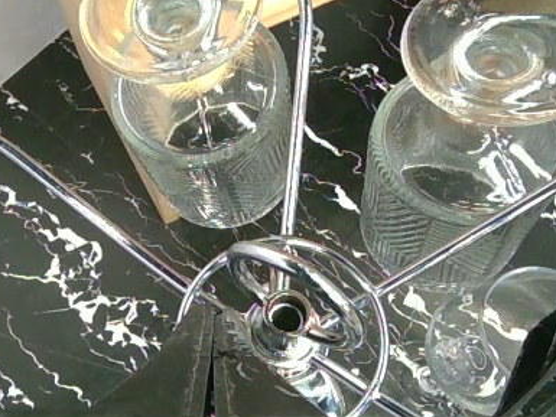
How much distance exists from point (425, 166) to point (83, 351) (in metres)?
0.36

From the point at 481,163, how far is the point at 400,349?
0.31m

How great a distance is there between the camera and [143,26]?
0.17m

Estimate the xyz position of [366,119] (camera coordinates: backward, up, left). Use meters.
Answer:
(-0.565, 0.086, -0.084)

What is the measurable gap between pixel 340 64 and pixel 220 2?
0.43 metres

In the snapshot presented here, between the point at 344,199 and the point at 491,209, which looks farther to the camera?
the point at 344,199

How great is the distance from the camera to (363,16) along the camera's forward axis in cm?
61.8

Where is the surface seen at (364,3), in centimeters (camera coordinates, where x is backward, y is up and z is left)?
(-62.5, 21.7, -9.0)

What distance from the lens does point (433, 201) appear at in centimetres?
19.8

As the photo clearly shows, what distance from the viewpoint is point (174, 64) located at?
6.76 inches

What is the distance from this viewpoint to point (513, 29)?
177mm

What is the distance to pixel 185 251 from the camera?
1.630ft

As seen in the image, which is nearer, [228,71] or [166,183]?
[228,71]

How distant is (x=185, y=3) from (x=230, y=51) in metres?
0.02

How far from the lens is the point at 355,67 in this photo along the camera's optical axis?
59.0 centimetres

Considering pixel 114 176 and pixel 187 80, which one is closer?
pixel 187 80

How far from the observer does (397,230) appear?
0.22m

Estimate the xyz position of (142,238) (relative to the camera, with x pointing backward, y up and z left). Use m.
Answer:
(-0.500, -0.027, 0.123)

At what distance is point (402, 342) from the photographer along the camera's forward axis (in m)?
0.47

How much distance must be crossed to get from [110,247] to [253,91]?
0.34m

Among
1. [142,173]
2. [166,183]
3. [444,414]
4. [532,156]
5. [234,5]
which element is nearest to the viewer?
[234,5]

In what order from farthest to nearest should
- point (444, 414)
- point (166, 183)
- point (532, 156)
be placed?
point (444, 414) → point (166, 183) → point (532, 156)

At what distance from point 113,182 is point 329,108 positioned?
222mm
